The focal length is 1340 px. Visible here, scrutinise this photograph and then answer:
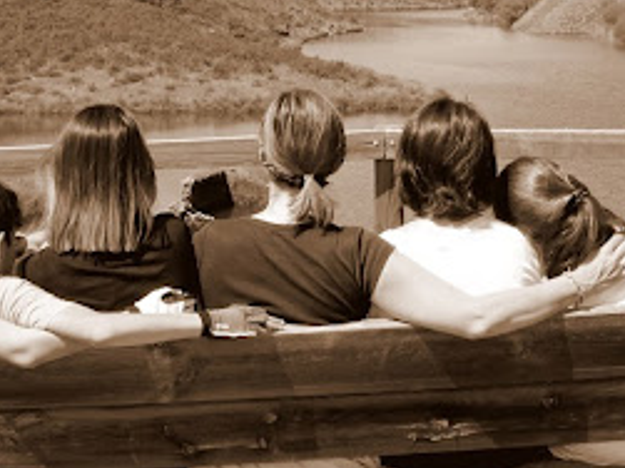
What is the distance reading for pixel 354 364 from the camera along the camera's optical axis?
10.3ft

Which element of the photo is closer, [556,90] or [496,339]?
[496,339]

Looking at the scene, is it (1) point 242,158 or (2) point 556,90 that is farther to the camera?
(2) point 556,90

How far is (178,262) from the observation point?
3.43 m

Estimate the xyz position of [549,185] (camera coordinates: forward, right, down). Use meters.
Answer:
(3.52, 0.62, -0.13)

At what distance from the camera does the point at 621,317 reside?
128 inches

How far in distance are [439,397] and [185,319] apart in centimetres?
66

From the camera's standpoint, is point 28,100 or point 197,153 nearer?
point 197,153

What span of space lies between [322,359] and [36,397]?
669 mm

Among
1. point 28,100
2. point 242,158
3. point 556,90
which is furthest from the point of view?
point 28,100

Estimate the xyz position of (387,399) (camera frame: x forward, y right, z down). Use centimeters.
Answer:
(322, 18, 40)

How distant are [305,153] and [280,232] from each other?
0.21 m

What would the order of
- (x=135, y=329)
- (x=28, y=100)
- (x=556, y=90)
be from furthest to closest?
(x=28, y=100) → (x=556, y=90) → (x=135, y=329)

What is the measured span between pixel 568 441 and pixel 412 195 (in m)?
0.76

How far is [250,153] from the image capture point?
5.52m

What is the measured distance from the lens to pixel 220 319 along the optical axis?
3.09 metres

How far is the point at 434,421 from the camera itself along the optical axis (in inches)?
128

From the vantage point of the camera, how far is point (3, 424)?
10.3 ft

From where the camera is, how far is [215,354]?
3.09m

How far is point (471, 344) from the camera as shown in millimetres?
3182

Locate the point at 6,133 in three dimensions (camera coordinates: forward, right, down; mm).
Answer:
(35751, -8170, -2688)

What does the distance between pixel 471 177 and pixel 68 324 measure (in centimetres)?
113

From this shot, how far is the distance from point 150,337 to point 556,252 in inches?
44.5
